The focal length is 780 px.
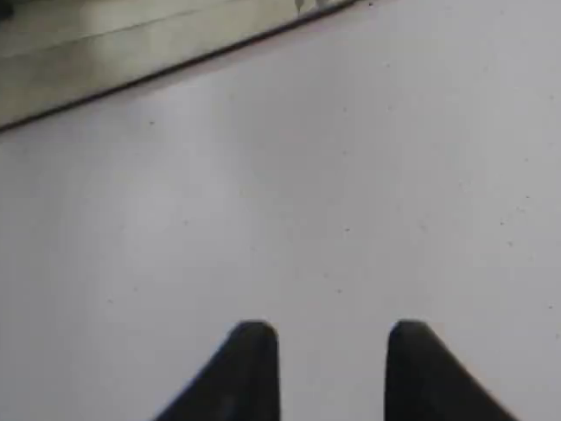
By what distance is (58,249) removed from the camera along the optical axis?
28.8 cm

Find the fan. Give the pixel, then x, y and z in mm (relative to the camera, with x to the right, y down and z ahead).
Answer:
[96, 52], at (-66, -57, 286)

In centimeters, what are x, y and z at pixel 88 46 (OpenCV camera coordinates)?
(-6.9, -5.9, 28.7)

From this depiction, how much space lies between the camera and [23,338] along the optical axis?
288 millimetres

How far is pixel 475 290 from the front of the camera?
0.242 metres

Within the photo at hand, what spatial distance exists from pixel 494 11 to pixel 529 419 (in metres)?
0.128

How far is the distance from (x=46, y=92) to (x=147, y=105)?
0.131 ft

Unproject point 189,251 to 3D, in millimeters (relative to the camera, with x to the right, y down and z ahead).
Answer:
(-31, 14, 273)

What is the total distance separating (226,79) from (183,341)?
0.299 ft

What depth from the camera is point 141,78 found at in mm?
283

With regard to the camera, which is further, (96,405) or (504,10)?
(96,405)

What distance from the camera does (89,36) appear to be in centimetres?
28.8

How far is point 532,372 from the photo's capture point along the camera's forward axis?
235mm

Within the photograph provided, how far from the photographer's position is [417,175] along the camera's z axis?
0.825ft

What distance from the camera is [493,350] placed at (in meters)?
0.239

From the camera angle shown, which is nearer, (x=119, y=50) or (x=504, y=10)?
(x=504, y=10)

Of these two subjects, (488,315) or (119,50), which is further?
(119,50)

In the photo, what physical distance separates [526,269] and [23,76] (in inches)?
7.59
